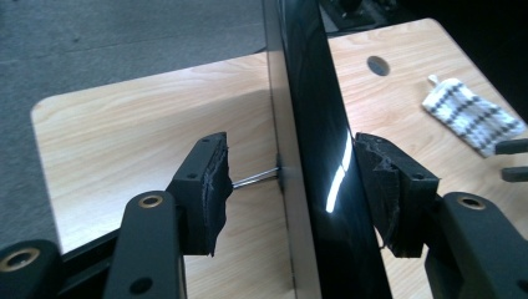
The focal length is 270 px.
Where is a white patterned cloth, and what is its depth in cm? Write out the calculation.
Pixel: (476, 118)
Edge pixels: (457, 134), (480, 98)
Size in pixels = sqrt((480 - 457)^2 + (134 - 98)^2) = 43 px
Physical size: about 7.0 cm
Distance = focal length * physical size / size in pixels = 270 * 7.0 / 43 = 44.0 cm
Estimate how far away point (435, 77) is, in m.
0.536
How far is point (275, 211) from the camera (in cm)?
35.0
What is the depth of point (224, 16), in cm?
139.9
